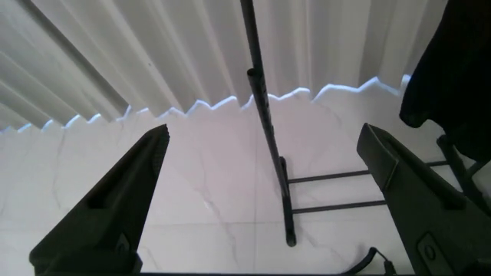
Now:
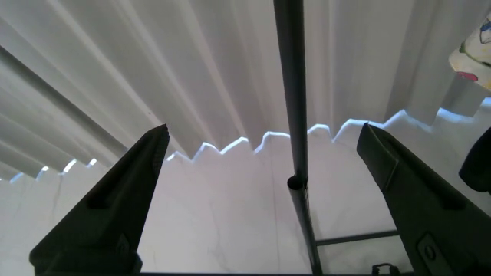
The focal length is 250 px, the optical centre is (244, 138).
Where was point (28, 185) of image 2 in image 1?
[33, 135]
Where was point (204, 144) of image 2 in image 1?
[197, 101]
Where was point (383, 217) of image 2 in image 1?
[350, 162]
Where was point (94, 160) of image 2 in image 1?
[97, 115]
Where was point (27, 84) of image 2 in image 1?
[41, 31]
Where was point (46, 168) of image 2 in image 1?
[51, 120]
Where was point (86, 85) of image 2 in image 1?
[94, 33]
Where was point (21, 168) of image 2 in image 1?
[28, 118]
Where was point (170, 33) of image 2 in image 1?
out of view
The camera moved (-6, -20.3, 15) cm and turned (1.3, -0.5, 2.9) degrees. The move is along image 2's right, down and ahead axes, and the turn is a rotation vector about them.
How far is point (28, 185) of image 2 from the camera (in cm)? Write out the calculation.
Match in image 1: (33, 135)
Lens distortion: small
With the camera's turn undone = (33, 135) rotated by (-1.3, 0.5, -2.9) degrees = (37, 151)
Disparity in y = 151 − 185 = -34 px
Pixels from centre = 151 − 138 = 13 px
Depth = (focal length × move down − pixels from centre × move ahead) ÷ disparity = (250 × (-20.3) − 13 × 15) ÷ (-34) = (-5075 − 195) ÷ (-34) = -5270 ÷ (-34) = 155.0 cm
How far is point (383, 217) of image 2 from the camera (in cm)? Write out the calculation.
Match in image 1: (350, 162)
Lens distortion: small
With the camera's turn undone = (350, 162) rotated by (-1.3, 0.5, -2.9) degrees = (354, 162)
Disparity in y = 162 − 217 = -55 px
Pixels from centre = 162 − 138 = 24 px
Depth = (focal length × move down − pixels from centre × move ahead) ÷ disparity = (250 × (-20.3) − 24 × 15) ÷ (-55) = (-5075 − 360) ÷ (-55) = -5435 ÷ (-55) = 98.8 cm
